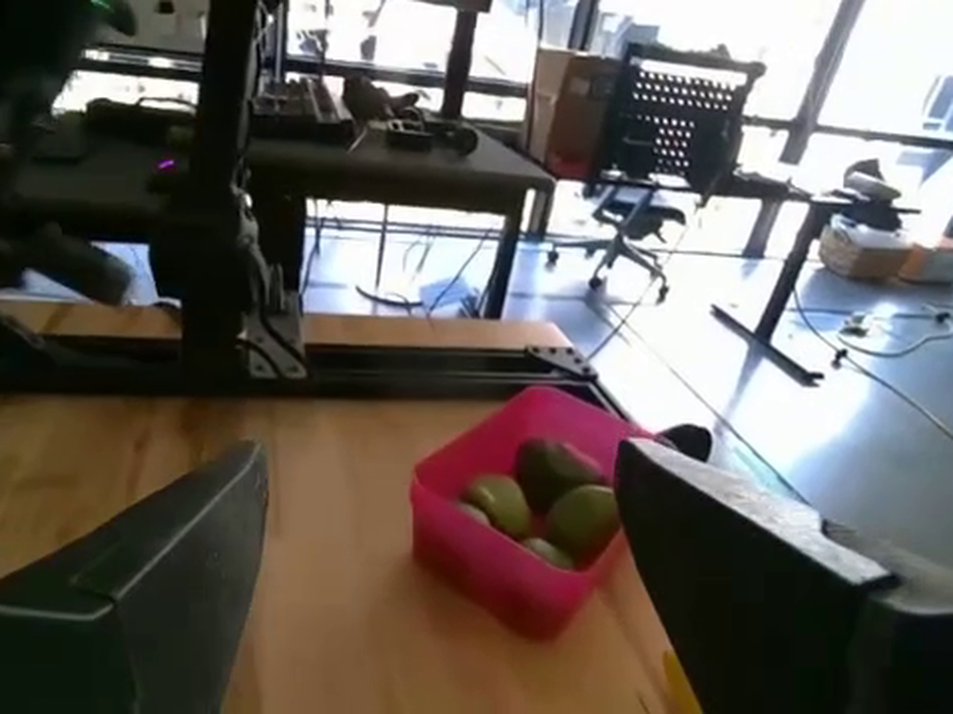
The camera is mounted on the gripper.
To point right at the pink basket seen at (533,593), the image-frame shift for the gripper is down.
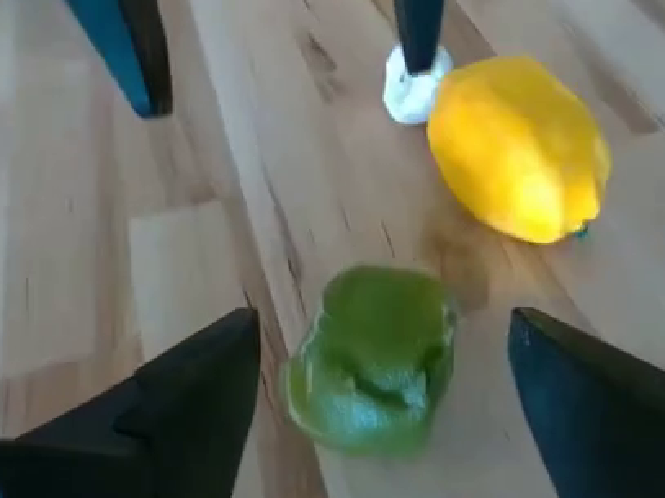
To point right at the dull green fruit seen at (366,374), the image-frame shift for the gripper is down.
